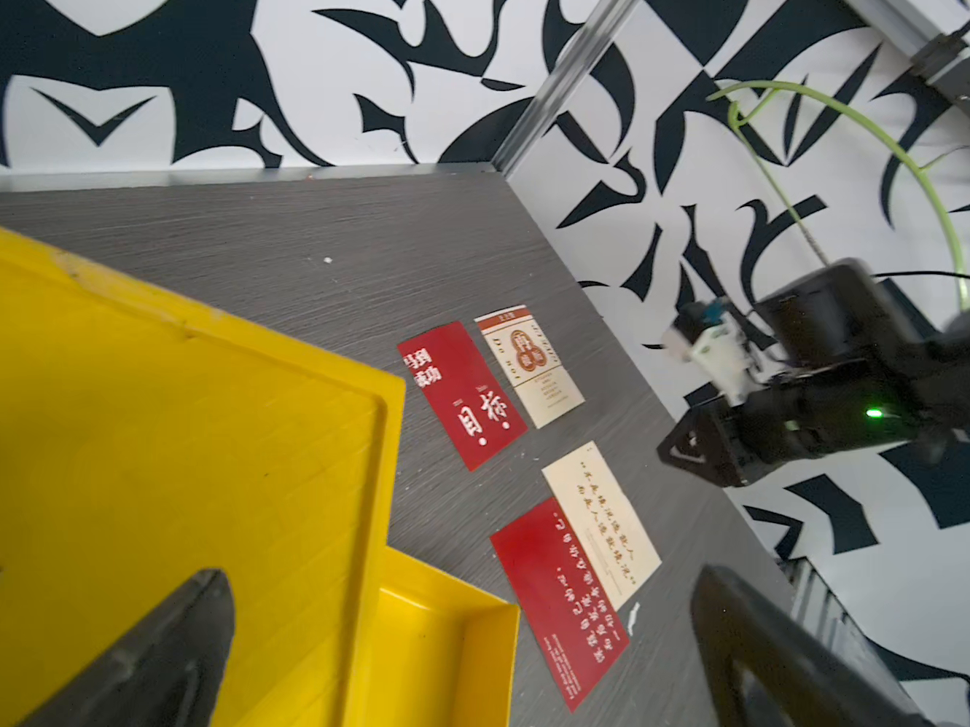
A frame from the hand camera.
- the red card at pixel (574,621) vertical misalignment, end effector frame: down: 34.7 cm
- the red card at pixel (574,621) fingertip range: 42.7 cm
